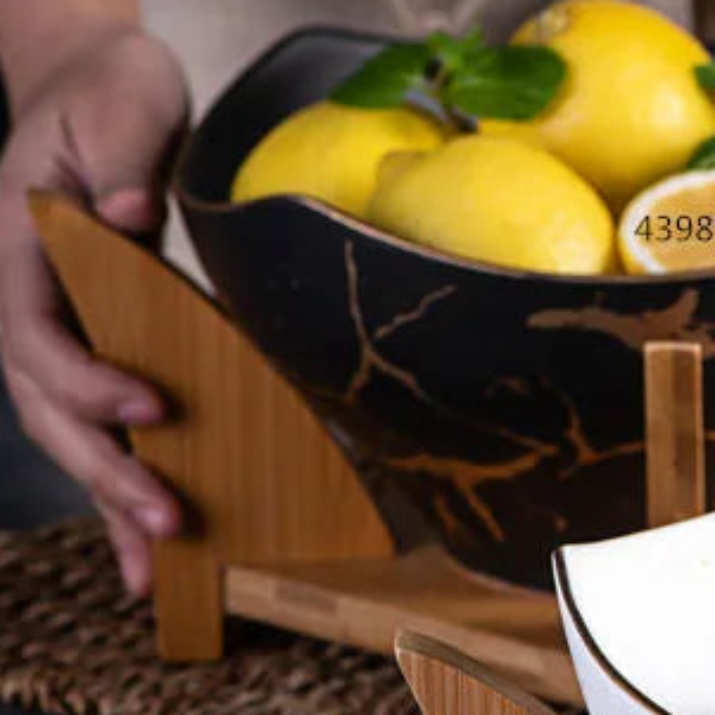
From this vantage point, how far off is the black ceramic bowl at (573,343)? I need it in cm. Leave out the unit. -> 112.3
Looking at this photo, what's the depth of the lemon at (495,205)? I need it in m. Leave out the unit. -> 1.140
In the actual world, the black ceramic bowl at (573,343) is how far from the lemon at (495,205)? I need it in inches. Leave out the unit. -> 1.9
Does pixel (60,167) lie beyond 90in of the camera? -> No.
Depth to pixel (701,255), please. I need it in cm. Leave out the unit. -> 113.6
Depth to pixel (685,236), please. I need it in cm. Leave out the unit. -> 114.6
